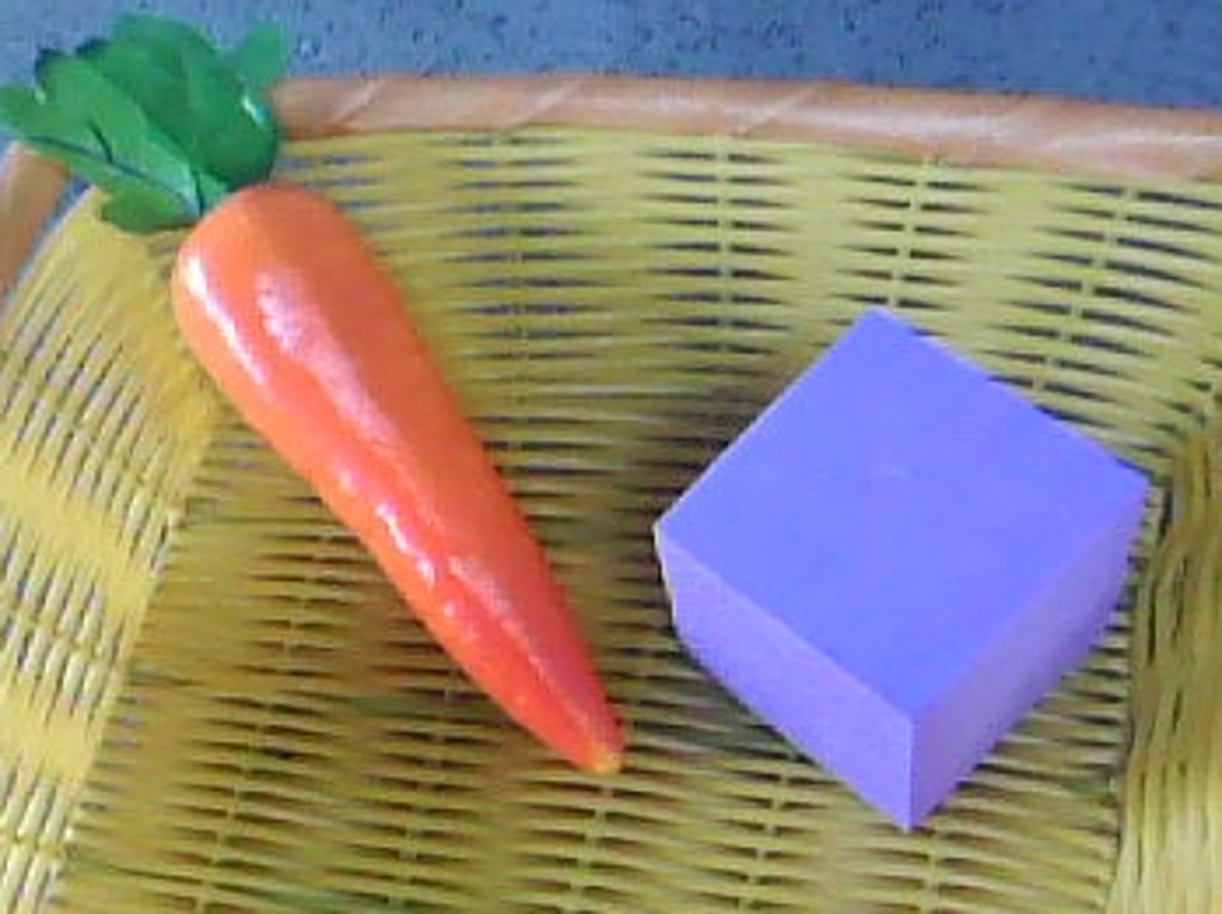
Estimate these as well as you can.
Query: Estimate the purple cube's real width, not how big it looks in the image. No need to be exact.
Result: Around 3 inches across.
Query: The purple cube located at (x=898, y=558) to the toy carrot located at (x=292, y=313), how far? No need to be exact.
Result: Close to 5 inches.
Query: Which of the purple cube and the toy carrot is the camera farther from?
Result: The toy carrot is further.
